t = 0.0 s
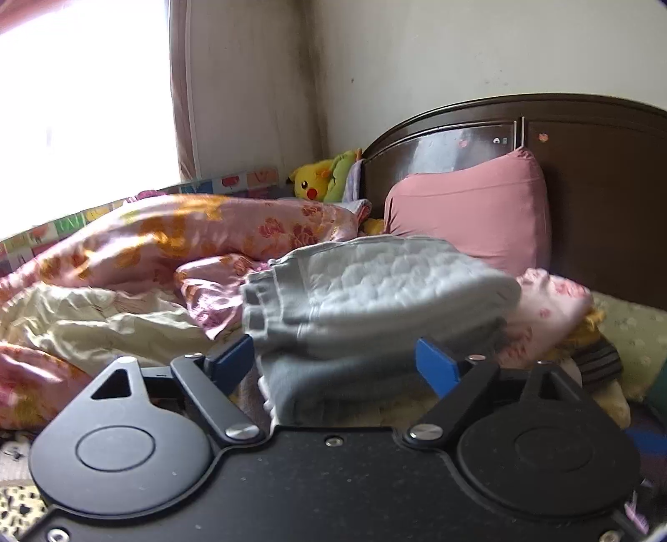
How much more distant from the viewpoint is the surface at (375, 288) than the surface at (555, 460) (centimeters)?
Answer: ~20.2 cm.
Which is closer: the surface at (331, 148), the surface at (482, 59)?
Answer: The surface at (482, 59).
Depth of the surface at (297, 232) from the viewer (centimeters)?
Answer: ~76.8 cm.
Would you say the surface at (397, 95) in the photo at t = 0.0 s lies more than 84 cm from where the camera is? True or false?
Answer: True.
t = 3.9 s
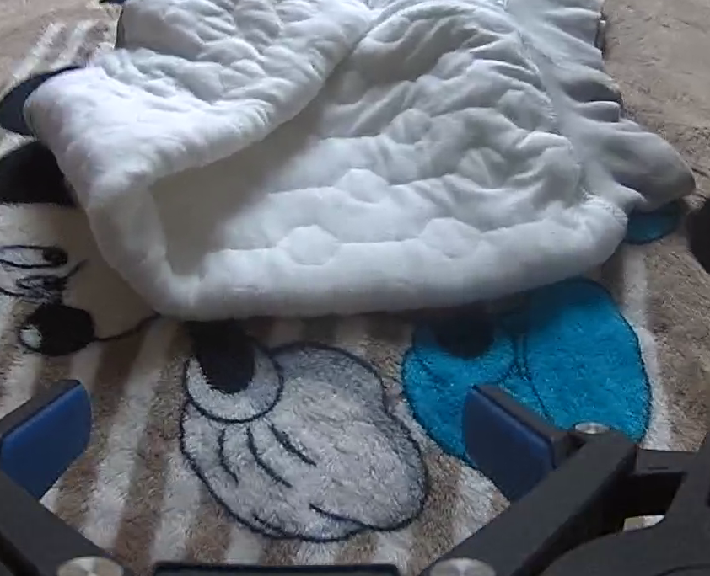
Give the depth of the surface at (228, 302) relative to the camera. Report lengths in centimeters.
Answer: ~21.8 cm.
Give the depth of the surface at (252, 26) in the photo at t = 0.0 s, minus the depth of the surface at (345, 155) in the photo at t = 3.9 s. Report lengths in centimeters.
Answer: 102.3 cm.
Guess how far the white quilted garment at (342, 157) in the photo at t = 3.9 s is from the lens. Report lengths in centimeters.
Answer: ~25.9 cm.
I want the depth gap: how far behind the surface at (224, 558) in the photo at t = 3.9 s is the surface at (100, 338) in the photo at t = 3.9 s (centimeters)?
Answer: ~4.0 cm.
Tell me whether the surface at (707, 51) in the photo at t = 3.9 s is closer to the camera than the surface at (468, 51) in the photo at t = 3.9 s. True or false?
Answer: False.
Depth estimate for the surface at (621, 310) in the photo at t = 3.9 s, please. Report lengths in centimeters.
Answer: ~23.2 cm.
